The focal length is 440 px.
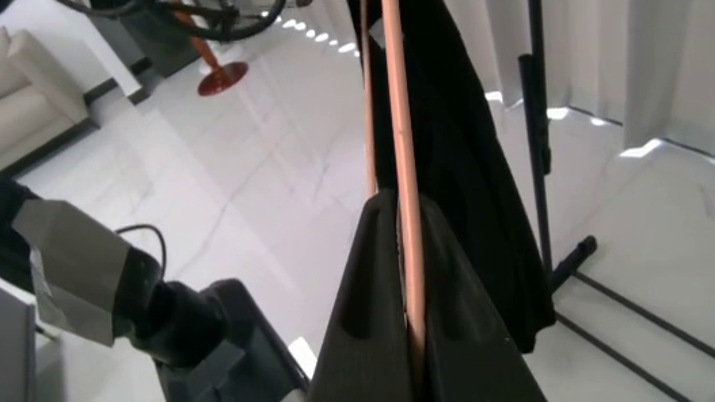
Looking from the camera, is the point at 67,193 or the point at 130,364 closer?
the point at 130,364

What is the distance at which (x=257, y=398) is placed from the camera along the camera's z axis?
1.496ft

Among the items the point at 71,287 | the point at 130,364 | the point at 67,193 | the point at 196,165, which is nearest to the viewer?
the point at 71,287

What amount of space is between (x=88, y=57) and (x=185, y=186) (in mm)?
1960

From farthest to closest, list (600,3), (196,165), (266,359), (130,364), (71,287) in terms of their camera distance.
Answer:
1. (196,165)
2. (130,364)
3. (600,3)
4. (266,359)
5. (71,287)

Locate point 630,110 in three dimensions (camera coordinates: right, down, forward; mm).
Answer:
(860, -284, 1381)

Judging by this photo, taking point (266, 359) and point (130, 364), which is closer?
point (266, 359)

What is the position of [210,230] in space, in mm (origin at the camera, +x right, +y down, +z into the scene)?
(-677, 137, 2031)

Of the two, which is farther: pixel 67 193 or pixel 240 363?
pixel 67 193

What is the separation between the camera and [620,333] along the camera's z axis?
3.634 ft

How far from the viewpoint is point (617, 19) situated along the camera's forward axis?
4.312 ft

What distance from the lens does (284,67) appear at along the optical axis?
2.947 m

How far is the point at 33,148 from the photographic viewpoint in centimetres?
322.5

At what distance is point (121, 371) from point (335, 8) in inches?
85.66

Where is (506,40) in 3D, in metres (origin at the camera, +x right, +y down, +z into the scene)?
(0.577, -0.621, 1.715)

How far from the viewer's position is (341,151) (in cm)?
207.6

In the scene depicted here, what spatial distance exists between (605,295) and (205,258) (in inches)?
59.95

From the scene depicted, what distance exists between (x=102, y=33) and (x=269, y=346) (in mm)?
3707

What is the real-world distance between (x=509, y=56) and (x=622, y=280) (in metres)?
0.976

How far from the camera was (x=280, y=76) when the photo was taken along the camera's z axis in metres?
2.876

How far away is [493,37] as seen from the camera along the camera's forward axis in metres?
1.727

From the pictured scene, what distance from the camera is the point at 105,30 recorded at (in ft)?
11.108

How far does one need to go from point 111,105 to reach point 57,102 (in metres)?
0.612
